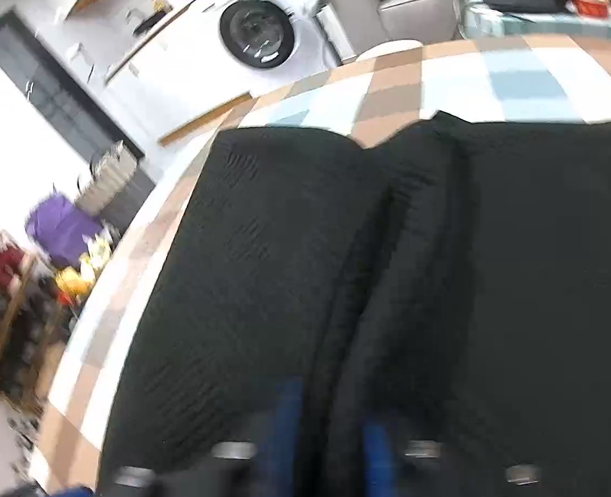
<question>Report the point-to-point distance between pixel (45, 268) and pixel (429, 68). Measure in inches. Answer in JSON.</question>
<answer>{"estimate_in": 76.9}</answer>
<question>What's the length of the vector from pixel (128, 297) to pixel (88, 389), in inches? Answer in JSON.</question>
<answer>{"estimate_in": 4.2}</answer>
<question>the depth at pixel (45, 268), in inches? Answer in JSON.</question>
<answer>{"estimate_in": 57.3}</answer>
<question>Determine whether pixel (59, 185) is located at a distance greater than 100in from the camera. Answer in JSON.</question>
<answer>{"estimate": false}</answer>
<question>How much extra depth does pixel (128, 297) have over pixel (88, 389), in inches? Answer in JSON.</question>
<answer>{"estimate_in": 2.4}</answer>
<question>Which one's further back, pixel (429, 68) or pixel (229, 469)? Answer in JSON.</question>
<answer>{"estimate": "pixel (429, 68)"}</answer>
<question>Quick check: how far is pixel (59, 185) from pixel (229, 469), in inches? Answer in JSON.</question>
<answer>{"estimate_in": 92.0}</answer>
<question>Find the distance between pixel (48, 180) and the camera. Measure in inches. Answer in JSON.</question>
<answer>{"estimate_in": 65.0}</answer>
